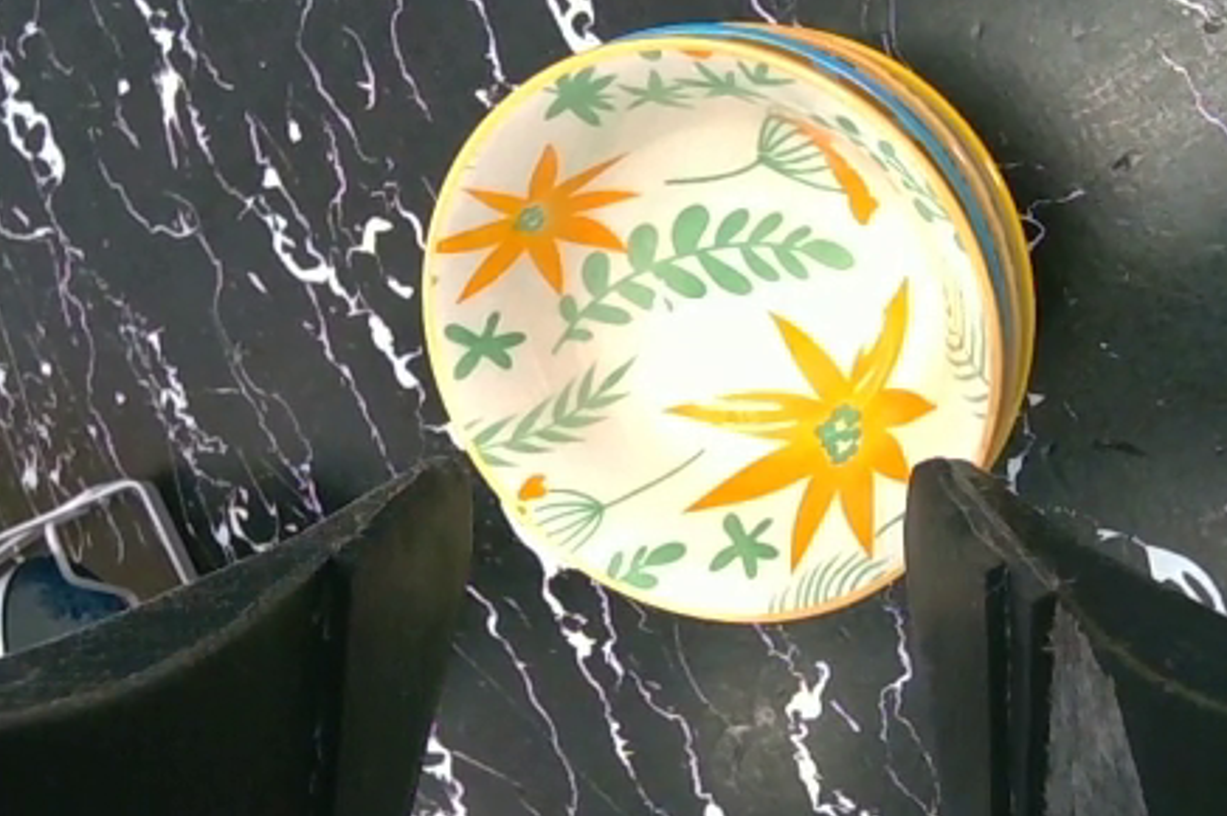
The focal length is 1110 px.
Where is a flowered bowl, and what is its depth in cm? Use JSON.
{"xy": [710, 294], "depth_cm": 26.1}
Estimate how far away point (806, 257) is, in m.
0.250
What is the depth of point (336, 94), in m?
0.367
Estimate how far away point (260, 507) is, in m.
0.423
